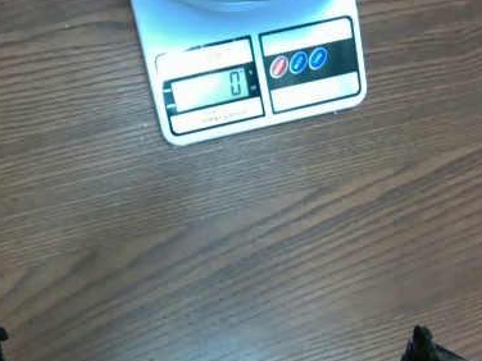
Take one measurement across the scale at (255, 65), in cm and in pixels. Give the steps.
True span ~ 15.1 cm
Edges: (147, 65), (357, 20)
Span in pixels = sqrt((357 - 147)**2 + (65 - 20)**2) = 215 px
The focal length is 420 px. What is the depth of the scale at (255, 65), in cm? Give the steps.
Distance = focal length * true span / span in pixels = 420 * 15.1 / 215 = 29.5 cm
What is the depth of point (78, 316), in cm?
31.3
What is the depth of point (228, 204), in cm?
31.6
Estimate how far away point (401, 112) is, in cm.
32.3
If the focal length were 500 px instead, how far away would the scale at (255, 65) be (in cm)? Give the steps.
Distance = focal length * true span / span in pixels = 500 * 15.1 / 215 = 35.1 cm
